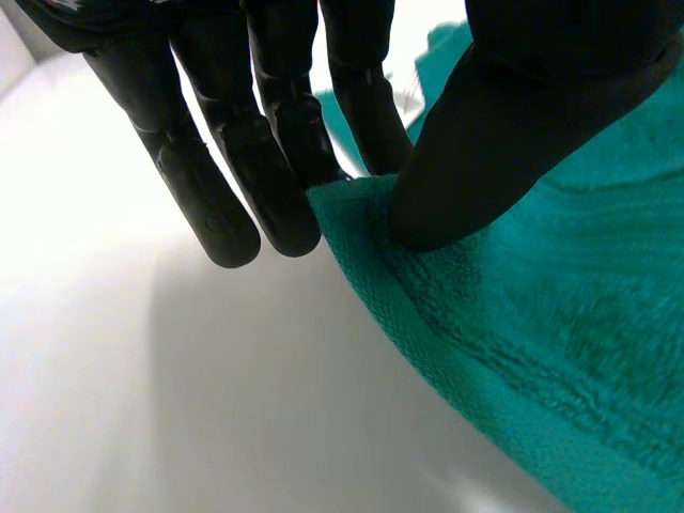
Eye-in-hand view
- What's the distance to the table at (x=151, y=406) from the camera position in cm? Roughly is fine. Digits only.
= 18
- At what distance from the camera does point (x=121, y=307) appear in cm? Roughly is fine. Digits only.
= 22
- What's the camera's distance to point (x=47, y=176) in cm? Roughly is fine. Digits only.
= 30
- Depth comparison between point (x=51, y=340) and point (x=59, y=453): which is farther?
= point (x=51, y=340)
